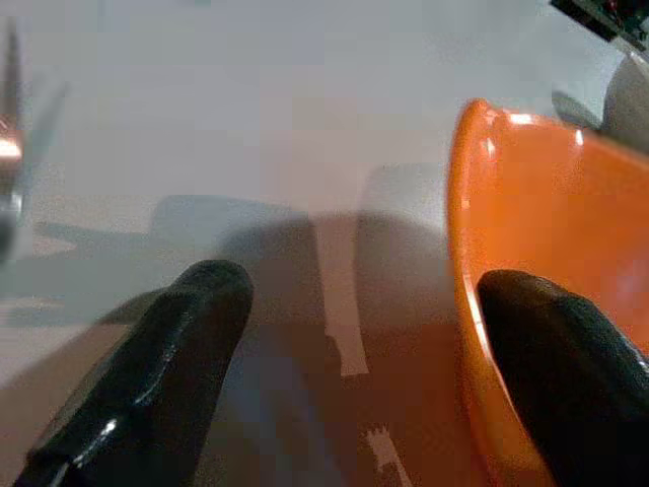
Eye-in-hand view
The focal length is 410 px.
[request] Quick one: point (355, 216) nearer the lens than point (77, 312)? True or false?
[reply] false
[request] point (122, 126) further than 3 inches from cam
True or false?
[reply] true
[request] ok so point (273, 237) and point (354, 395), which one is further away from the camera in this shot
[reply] point (273, 237)
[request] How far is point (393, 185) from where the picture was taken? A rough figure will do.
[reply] 7 inches
